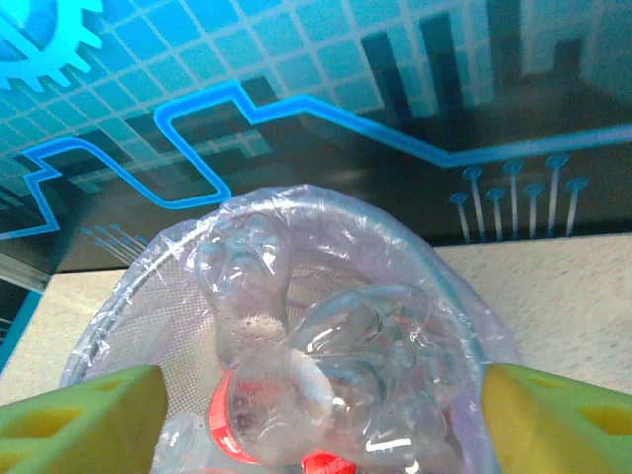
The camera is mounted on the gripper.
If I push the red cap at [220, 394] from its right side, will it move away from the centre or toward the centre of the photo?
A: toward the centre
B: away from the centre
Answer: B: away from the centre
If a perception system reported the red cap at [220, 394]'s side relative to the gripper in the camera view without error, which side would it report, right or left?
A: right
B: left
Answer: B: left
